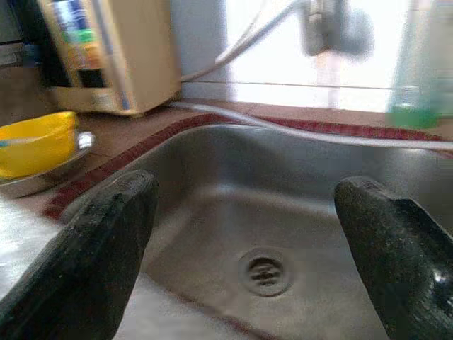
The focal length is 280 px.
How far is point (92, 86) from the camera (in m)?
0.498
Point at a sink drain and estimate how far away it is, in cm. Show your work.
Location: (263, 273)
Edge pixels: (239, 272), (291, 272)
Span in pixels = 291 − 239 = 52 px
Real span ≈ 7.7 cm
Depth = focal length × real span ÷ span in pixels = 280 × 7.7 ÷ 52 = 41.5 cm
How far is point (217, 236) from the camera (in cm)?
49.1
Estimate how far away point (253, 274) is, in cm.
42.5
